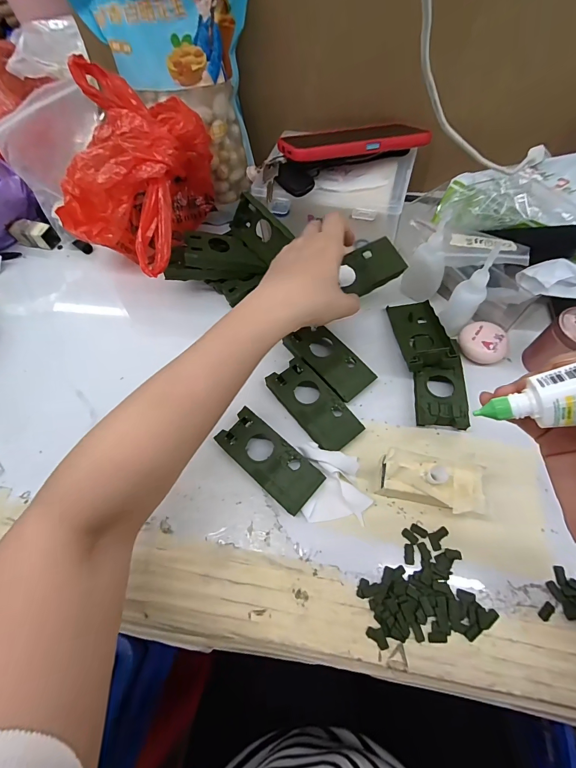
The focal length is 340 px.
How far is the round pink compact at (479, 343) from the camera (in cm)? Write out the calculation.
Edges: (457, 343), (508, 343)
Real size: about 5.4 cm
Size in the image = 508 - 457 = 51 px
Distance = focal length * real size / size in the image = 340 * 5.4 / 51 = 36.0 cm
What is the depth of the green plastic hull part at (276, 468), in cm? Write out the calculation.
Edges: (221, 430), (303, 506)
Real size: about 10.7 cm
Size in the image = sqrt((303 - 221)^2 + (506 - 430)^2) = 112 px
Distance = focal length * real size / size in the image = 340 * 10.7 / 112 = 32.5 cm
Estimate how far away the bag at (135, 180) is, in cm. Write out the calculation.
Edges: (73, 55), (157, 276)
Real size: about 26.4 cm
Size in the image = sqrt((157 - 73)^2 + (276 - 55)^2) = 236 px
Distance = focal length * real size / size in the image = 340 * 26.4 / 236 = 38.0 cm
